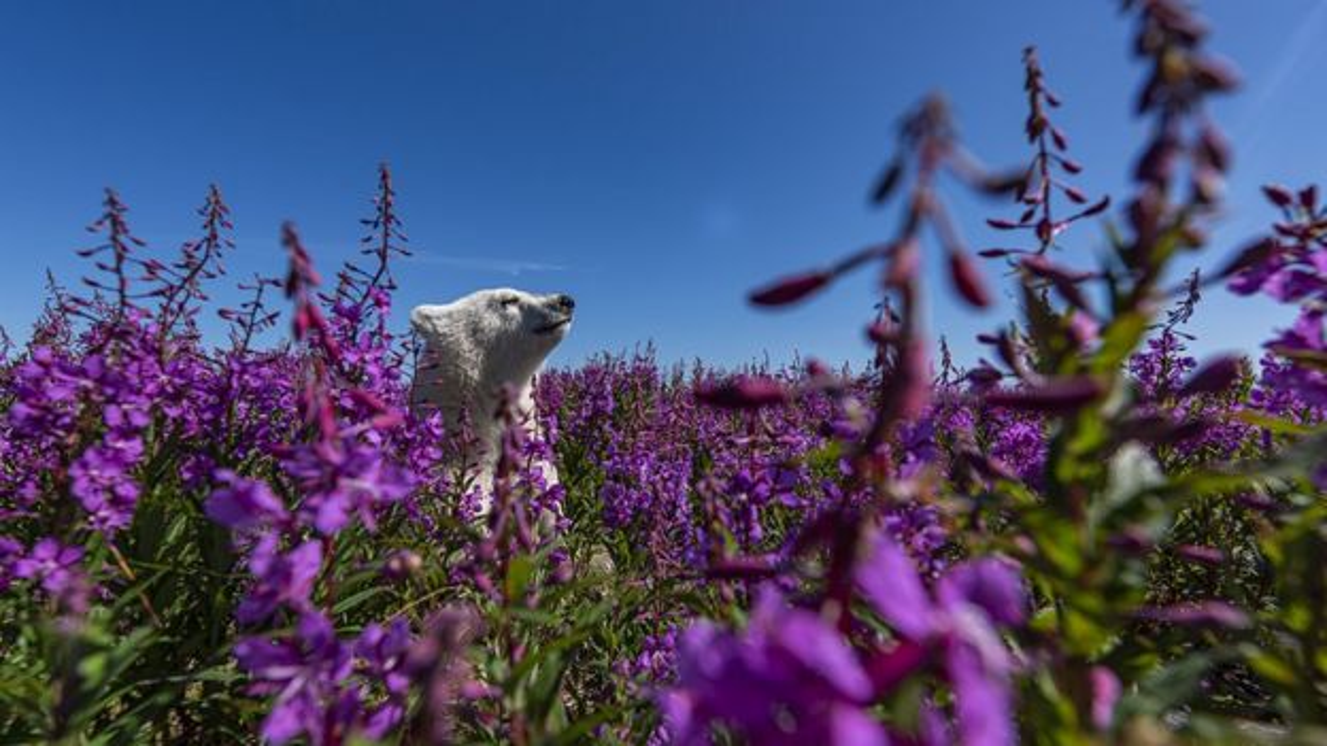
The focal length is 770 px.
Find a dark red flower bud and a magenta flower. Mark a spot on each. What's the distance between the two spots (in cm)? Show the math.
Dark red flower bud: pixel (1049, 396), depth ≈ 12.5 cm
Magenta flower: pixel (279, 579), depth ≈ 17.7 cm
Difference across the image ≈ 15.8 cm
Depth difference = 17.7 - 12.5 = 5.2 cm
Distance = √(difference across the image² + depth difference²) = √(15.8² + 5.2²) = 16.6 cm
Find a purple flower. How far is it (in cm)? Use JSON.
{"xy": [345, 483], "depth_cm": 17.9}
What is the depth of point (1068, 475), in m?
0.16
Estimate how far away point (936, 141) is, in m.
0.12
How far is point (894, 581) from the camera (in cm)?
10.6
